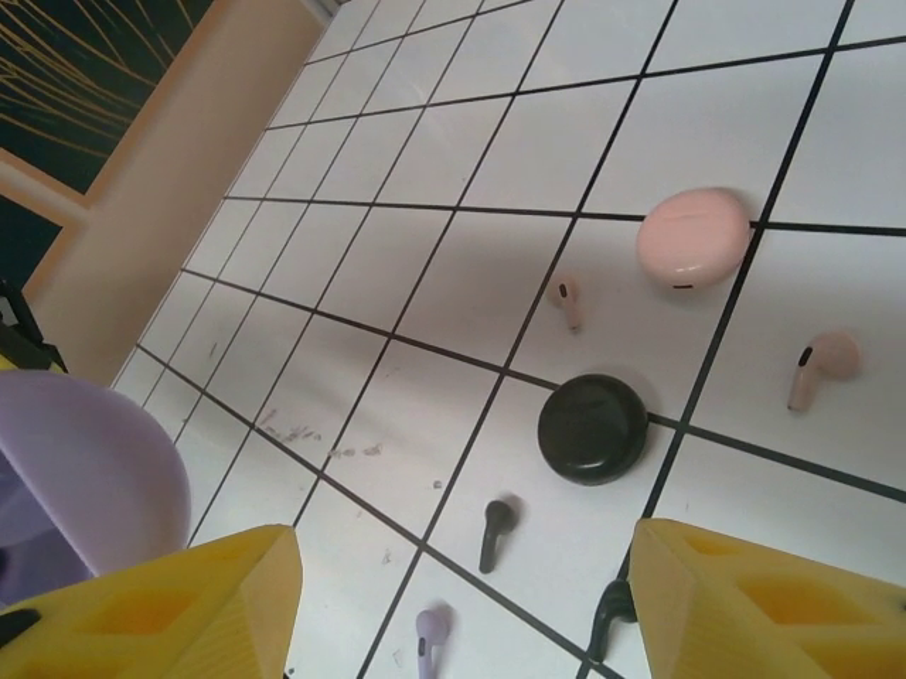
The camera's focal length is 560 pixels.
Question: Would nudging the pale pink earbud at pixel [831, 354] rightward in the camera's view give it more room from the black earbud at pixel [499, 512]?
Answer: yes

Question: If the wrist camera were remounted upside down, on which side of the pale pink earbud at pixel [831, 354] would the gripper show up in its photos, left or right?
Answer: right

